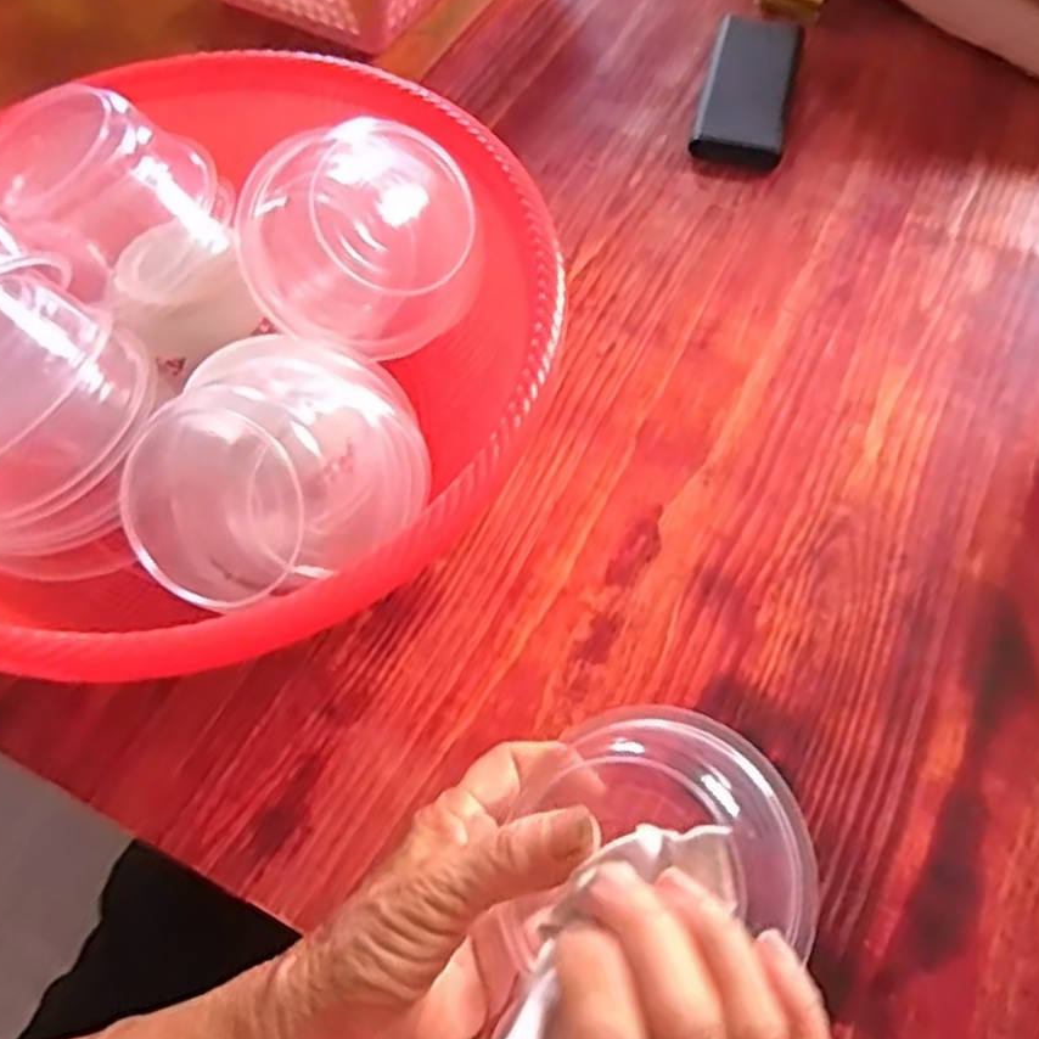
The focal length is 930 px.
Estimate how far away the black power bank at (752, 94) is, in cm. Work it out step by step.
Edges: (758, 18), (732, 167)
Actual size ≈ 11.0 cm
Size in the image = √((758 - 732)² + (167 - 18)²) = 151 px
Depth = focal length × actual size / size in the image = 930 × 11.0 / 151 = 67.7 cm
